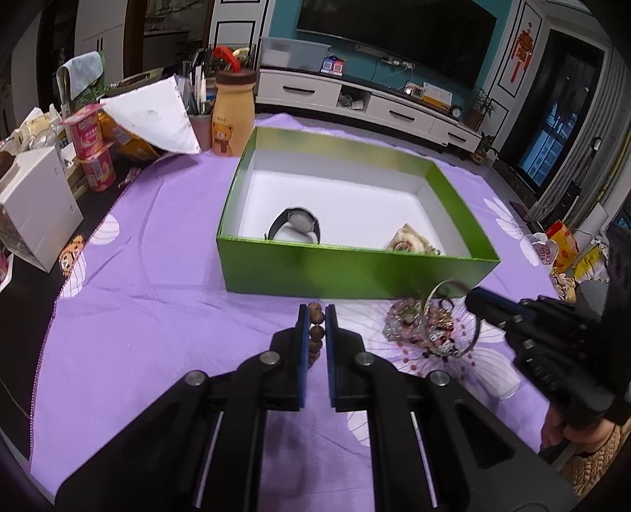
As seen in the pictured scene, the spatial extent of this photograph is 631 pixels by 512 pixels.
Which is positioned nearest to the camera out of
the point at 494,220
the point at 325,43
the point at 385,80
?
the point at 494,220

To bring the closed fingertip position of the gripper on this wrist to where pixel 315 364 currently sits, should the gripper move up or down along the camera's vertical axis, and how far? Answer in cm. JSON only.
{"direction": "down", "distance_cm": 5.9}

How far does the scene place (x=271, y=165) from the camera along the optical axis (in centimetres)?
32.8

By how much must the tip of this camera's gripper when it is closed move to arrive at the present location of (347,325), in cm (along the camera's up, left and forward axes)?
(-3.4, -2.9, 8.2)

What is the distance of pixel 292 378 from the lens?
7.0 cm

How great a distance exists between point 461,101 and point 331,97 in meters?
1.366

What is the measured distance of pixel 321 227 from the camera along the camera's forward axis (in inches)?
11.21

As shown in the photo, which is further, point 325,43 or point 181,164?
point 325,43

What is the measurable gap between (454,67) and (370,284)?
2389 mm

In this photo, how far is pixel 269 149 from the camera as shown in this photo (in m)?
0.309

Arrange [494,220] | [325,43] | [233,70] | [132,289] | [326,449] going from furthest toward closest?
[325,43] > [494,220] > [233,70] > [132,289] > [326,449]

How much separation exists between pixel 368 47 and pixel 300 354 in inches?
87.31

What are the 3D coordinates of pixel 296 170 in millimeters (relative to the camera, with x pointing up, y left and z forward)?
(115, 28, 340)

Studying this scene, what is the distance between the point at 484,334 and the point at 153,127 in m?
0.537

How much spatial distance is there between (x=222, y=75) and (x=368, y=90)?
65.05 inches

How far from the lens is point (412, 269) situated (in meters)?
0.198

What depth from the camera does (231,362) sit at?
168mm

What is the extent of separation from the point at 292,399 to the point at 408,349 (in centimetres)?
17.9

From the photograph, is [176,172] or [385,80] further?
[385,80]

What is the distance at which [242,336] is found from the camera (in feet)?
0.605

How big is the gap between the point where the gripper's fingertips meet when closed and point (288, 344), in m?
0.045

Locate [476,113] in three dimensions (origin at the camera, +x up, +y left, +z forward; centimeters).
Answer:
(134.5, -159.4, 171.5)

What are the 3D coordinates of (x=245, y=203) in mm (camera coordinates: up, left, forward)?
(56, 85, 286)

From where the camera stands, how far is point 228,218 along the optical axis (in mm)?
182

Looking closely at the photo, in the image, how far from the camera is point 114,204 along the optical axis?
0.239 m

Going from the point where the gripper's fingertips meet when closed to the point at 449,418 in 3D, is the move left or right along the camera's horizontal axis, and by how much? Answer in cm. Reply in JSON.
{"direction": "right", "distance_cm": 3.5}
